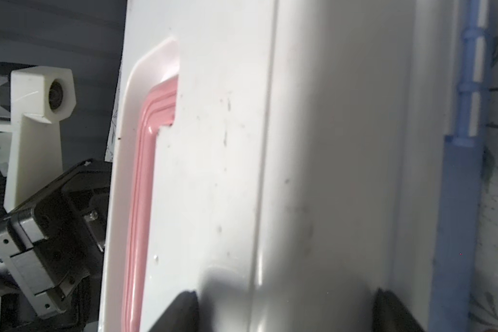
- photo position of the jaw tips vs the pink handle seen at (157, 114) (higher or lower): Lower.
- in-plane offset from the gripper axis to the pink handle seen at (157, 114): 5.4 cm left and 2.9 cm up.
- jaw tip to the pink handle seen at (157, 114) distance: 8.8 cm.
